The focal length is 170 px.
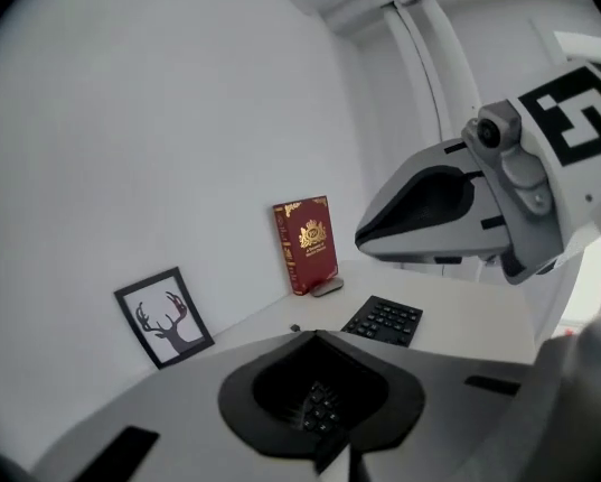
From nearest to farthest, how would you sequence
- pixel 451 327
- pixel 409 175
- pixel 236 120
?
pixel 409 175 → pixel 451 327 → pixel 236 120

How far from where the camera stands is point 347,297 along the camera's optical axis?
1.374 ft

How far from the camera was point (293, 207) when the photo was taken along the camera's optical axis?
1.454ft

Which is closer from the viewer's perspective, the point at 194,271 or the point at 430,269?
the point at 194,271

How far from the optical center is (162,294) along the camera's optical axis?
0.953 ft

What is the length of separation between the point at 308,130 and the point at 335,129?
0.15m

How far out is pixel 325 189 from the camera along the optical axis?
22.73 inches

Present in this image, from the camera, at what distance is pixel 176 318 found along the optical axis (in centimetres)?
30.1

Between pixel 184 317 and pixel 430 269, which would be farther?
pixel 430 269

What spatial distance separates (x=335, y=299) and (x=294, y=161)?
419 millimetres

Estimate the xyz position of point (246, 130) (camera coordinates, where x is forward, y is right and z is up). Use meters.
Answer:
(0.392, -0.143, 0.290)

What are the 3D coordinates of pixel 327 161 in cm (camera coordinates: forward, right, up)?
(57.4, 9.5, 28.7)

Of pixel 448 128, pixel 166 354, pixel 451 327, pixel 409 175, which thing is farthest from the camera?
pixel 448 128

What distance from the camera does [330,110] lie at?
22.28 inches

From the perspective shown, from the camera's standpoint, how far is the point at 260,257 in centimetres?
44.8

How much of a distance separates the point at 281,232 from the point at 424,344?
1.339 feet

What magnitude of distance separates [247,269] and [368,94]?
41.76 inches

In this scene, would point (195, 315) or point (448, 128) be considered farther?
point (448, 128)

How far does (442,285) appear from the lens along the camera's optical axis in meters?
0.35

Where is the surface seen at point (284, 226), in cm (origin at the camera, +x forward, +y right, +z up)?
(43.9, -4.1, 3.7)

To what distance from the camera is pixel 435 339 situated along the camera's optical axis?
0.22 m

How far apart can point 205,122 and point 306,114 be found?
333 mm

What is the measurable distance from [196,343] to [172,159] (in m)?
0.41
